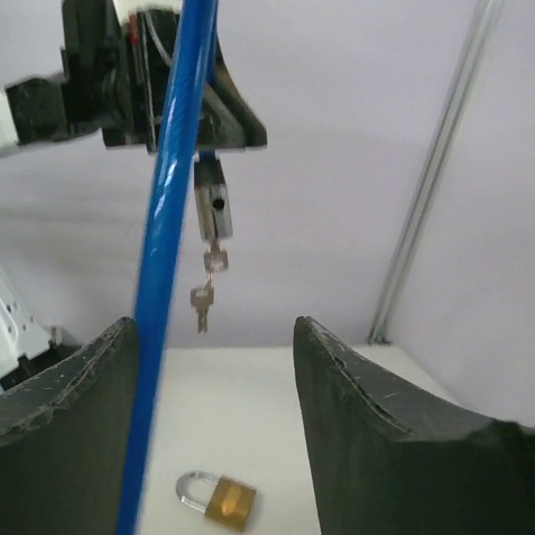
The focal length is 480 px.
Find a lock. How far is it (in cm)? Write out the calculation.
Location: (228, 509)
Edge pixels: (177, 483), (251, 511)
Span in pixels = √((251 − 177)² + (511 − 483)²) = 79 px
Actual span ≈ 10.3 cm
Distance = focal length × actual span ÷ span in pixels = 480 × 10.3 ÷ 79 = 62.6 cm
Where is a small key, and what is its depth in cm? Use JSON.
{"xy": [214, 257], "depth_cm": 36.3}
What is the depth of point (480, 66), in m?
0.919
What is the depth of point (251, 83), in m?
0.841
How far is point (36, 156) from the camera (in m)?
0.795
